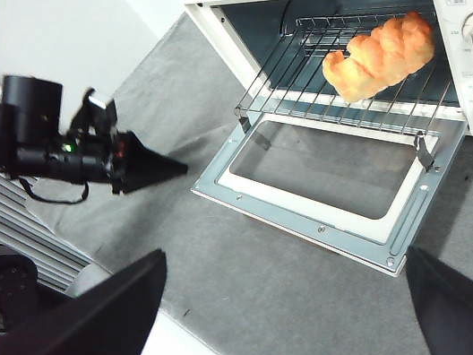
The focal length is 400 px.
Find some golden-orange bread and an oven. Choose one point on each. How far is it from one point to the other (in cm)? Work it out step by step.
Golden-orange bread: at (397, 48), depth ~ 35.9 cm
Oven: at (343, 174), depth ~ 47.0 cm
Offset across the image ~ 11.8 cm
Depth offset = 47.0 - 35.9 = 11.1 cm
Distance = sqrt(offset across the image**2 + depth offset**2) = sqrt(11.8**2 + 11.1**2) = 16.2 cm
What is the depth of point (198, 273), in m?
0.482
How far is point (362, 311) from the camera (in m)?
0.367
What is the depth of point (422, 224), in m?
0.363
